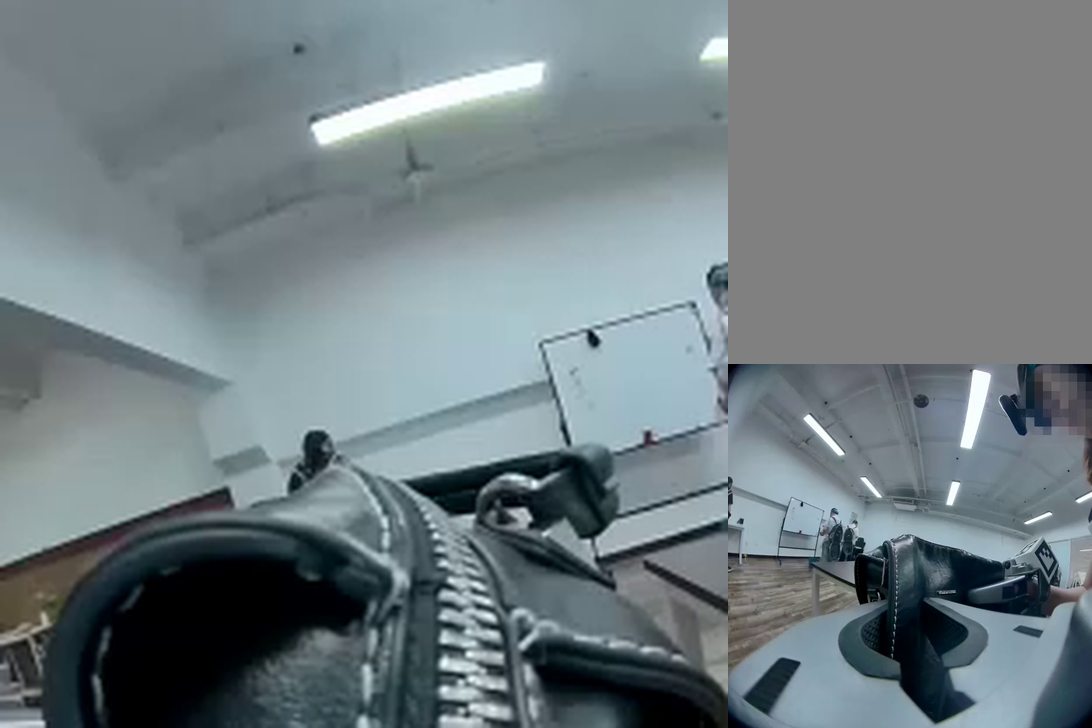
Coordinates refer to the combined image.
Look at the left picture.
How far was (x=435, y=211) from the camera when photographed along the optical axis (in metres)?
4.248

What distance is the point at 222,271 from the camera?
4.409 m

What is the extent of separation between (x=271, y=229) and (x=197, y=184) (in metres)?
0.720

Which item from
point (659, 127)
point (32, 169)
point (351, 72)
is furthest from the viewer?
point (659, 127)

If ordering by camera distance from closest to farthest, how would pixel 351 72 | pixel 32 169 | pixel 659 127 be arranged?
pixel 32 169
pixel 351 72
pixel 659 127

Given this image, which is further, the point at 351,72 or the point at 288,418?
the point at 288,418

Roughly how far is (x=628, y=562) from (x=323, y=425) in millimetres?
2478

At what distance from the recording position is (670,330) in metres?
3.663

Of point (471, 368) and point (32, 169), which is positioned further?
point (471, 368)

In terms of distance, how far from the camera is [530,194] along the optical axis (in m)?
4.167

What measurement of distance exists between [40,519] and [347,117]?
4017 mm

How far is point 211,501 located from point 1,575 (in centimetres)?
227.9

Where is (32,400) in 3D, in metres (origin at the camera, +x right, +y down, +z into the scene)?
(-2.977, 0.188, 4.459)

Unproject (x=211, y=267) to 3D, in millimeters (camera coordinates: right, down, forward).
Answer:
(-1223, -808, 4403)

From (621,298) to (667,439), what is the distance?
43.33 inches

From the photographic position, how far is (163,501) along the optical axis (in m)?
4.066

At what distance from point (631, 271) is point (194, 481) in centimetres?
375.5

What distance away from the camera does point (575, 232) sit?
4039mm

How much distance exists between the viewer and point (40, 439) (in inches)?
171.75

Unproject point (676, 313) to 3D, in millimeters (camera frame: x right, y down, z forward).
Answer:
(2283, -478, 3689)

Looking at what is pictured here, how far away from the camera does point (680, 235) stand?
3902 mm

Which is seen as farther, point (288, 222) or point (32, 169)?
point (288, 222)

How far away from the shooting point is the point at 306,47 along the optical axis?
296.9 centimetres
